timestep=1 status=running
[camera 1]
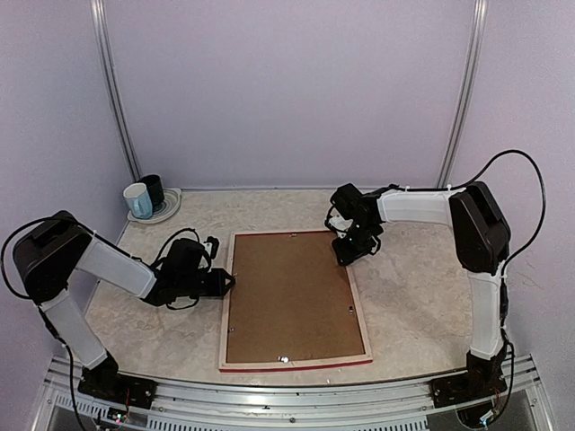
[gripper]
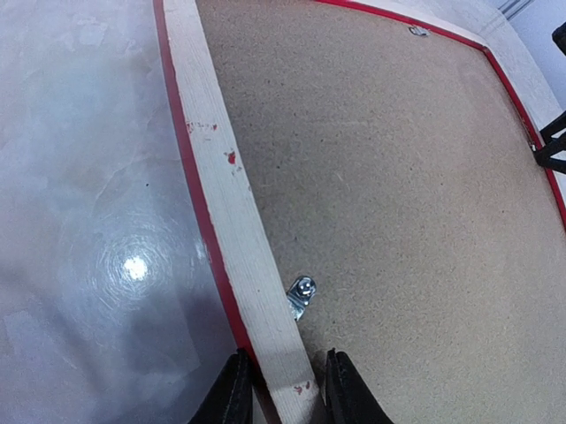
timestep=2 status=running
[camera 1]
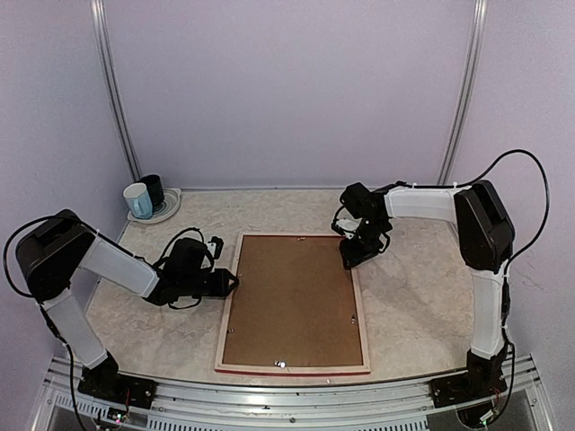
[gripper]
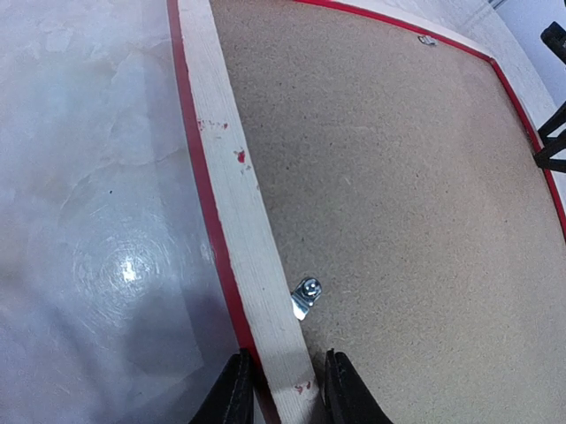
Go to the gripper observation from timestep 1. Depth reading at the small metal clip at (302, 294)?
Roughly 108 millimeters.
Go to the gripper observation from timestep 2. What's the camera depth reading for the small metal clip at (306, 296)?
Roughly 107 millimeters.
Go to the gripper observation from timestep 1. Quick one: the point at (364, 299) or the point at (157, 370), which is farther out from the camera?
The point at (364, 299).
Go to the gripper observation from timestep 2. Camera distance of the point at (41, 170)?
Roughly 88 millimeters.
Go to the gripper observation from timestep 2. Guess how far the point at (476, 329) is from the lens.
Roughly 134 millimeters.
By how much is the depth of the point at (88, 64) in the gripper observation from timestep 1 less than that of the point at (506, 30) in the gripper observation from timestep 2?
338 millimeters.
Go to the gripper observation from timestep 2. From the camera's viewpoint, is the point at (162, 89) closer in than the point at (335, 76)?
Yes.
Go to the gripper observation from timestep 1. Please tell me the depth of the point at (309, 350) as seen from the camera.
Roughly 103 millimeters.
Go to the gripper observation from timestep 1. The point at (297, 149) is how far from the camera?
Roughly 126 millimeters.
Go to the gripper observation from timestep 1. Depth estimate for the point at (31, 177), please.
Roughly 87 millimeters.
